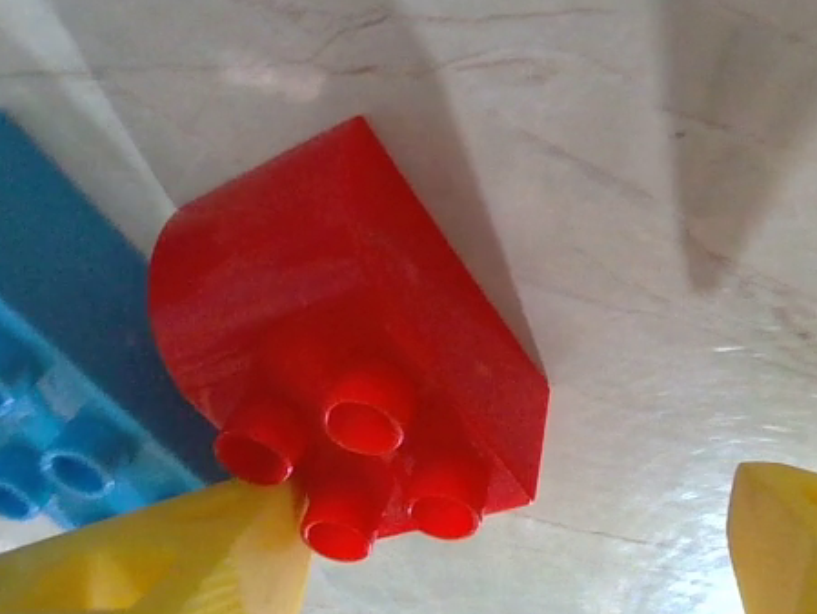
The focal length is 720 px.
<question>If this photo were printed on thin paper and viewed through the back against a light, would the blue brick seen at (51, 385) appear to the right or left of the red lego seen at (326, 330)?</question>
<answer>right</answer>
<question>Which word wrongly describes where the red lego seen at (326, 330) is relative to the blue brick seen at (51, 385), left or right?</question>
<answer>left</answer>
